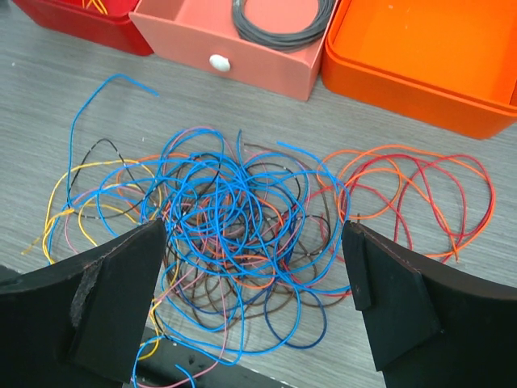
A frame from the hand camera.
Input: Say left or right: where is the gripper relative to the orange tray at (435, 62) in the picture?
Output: left
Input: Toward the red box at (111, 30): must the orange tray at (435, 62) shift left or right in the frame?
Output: left
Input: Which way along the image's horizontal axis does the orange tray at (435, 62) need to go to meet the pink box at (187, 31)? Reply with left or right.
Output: left
